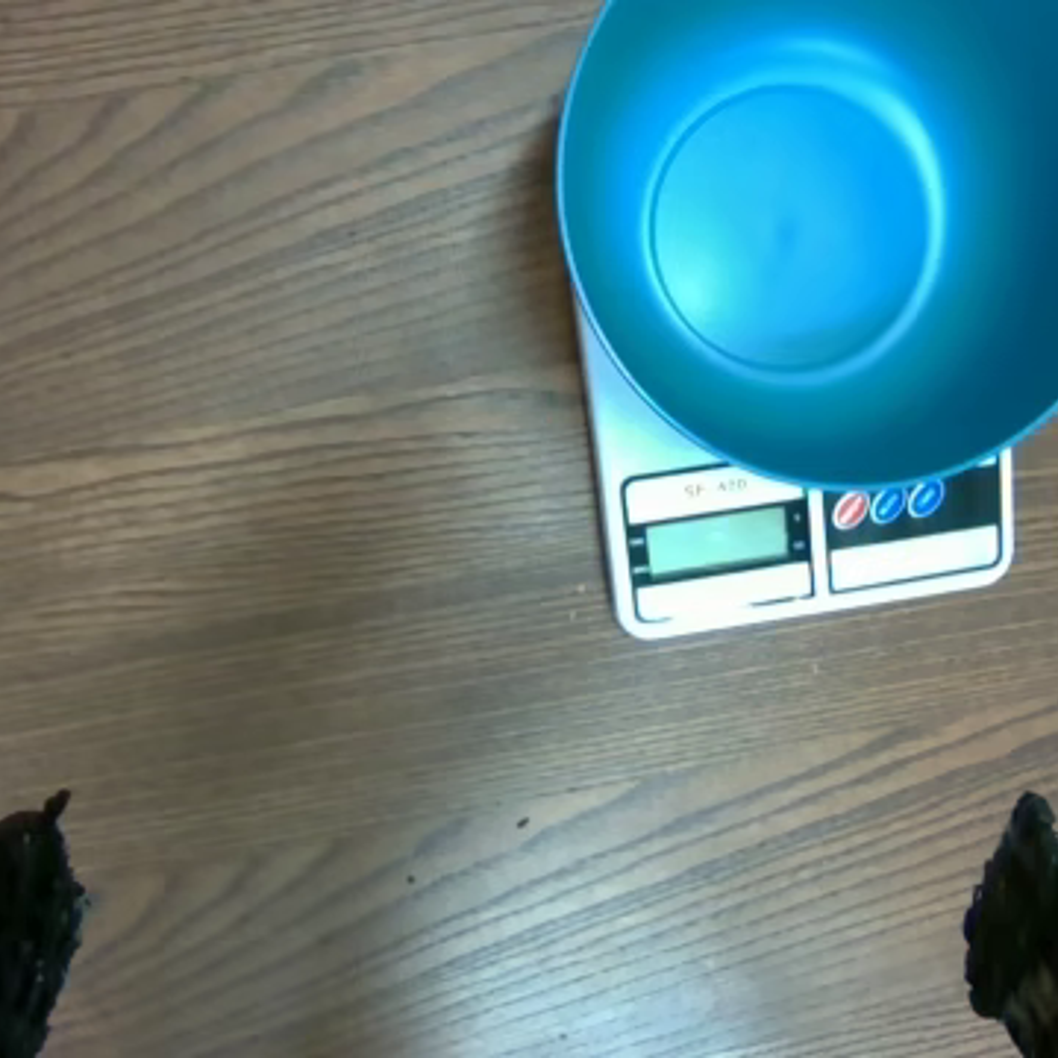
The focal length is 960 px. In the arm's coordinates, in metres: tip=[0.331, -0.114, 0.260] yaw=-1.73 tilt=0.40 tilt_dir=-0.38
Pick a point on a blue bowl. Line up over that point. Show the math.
Blue bowl: pixel (865, 166)
Going straight down, the gripper lands at: (479, 571)
Error right in the image ≈ 0.129 m
Error up in the image ≈ 0.142 m
Image right, in the arm's axes = (cos(yaw), sin(yaw)) = (cos(-1.73), sin(-1.73)) = (-0.159, -0.987)
Image up, in the arm's axes = (-sin(yaw), cos(yaw)) = (0.987, -0.159)
Move = error right × image right + error up × image up = 0.129 × (-0.159, -0.987) + 0.142 × (0.987, -0.159) = (0.120, -0.150) m
New position = tip + move = (0.331, -0.114) + (0.120, -0.150) = (0.451, -0.264) m
Distance to move = √(0.120² + (-0.150)²) = 0.192 m
Lined up to begin with (within 0.02 m)? 0.192 ≥ 0.02, so no
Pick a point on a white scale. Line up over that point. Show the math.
White scale: pixel (739, 548)
Going straight down, the gripper lands at: (479, 571)
Error right in the image ≈ 0.093 m
Error up in the image ≈ 0.011 m
Image right, in the arm's axes = (cos(yaw), sin(yaw)) = (cos(-1.73), sin(-1.73)) = (-0.159, -0.987)
Image up, in the arm's axes = (-sin(yaw), cos(yaw)) = (0.987, -0.159)
Move = error right × image right + error up × image up = 0.093 × (-0.159, -0.987) + 0.011 × (0.987, -0.159) = (-0.004, -0.094) m
New position = tip + move = (0.331, -0.114) + (-0.004, -0.094) = (0.327, -0.208) m
Distance to move = √((-0.004)² + (-0.094)²) = 0.094 m
Lined up to begin with (within 0.02 m)? 0.094 ≥ 0.02, so no
